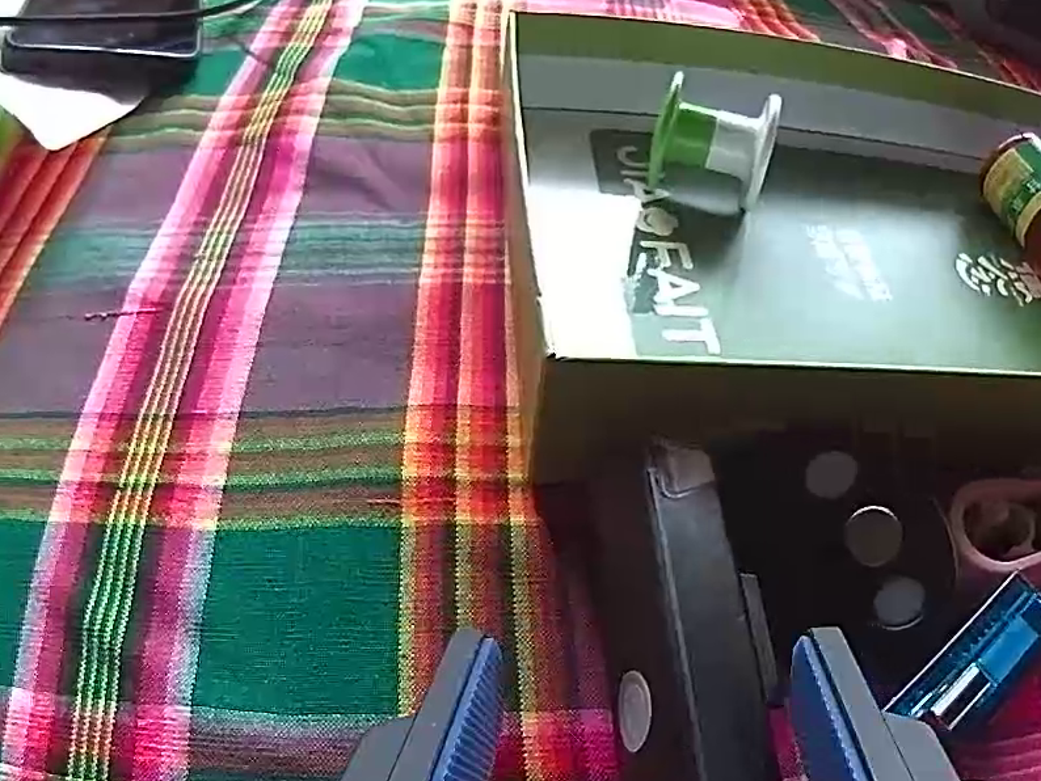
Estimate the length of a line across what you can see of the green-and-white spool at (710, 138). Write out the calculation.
Real span ≈ 3.1 cm
Edge pixels: (656, 125), (770, 154)
Span in the image = √((770 - 656)² + (154 - 125)²) = 118 px
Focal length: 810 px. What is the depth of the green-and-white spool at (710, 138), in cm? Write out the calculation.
Distance = focal length · real span / span in the image = 810 · 3.1 / 118 = 21.3 cm
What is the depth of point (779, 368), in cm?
13.9
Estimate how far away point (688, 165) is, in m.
0.209
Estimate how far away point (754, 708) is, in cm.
11.3
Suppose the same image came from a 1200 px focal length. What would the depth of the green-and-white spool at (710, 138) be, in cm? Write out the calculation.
Distance = focal length · real span / span in the image = 1200 · 3.1 / 118 = 31.5 cm
